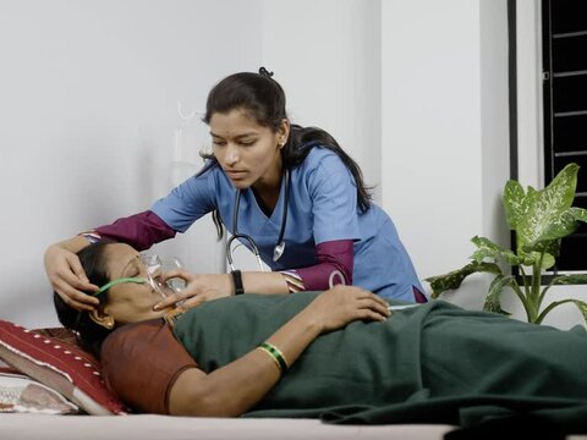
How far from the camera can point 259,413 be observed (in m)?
1.78

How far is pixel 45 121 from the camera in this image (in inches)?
106

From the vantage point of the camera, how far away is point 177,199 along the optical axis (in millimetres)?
2776

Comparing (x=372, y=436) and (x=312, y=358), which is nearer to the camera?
(x=372, y=436)

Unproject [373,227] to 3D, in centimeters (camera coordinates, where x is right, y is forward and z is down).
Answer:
(22, 277, 2)

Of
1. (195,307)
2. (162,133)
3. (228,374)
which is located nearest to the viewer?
(228,374)

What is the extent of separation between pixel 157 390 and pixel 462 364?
0.55 metres

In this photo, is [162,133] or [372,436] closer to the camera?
[372,436]

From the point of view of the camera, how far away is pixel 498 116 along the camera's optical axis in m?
3.73

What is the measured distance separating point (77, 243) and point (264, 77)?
25.2 inches

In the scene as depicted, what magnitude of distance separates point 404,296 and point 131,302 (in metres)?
0.93

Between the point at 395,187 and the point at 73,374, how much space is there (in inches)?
75.6

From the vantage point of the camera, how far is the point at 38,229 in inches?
104

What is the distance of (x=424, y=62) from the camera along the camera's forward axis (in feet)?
11.9

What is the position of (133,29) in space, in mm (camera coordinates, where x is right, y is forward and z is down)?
(-496, 3116, -591)

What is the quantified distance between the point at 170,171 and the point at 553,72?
5.25 feet

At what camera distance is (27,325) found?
2.62 metres

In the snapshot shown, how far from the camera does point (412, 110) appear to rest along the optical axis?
143 inches

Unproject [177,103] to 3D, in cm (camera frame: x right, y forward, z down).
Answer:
(-38, 331, -39)

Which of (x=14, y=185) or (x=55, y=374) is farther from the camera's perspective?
(x=14, y=185)

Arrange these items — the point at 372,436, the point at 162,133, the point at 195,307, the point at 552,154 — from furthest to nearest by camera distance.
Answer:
the point at 552,154
the point at 162,133
the point at 195,307
the point at 372,436

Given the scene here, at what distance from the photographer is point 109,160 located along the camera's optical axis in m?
2.95

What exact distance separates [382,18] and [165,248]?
48.6 inches
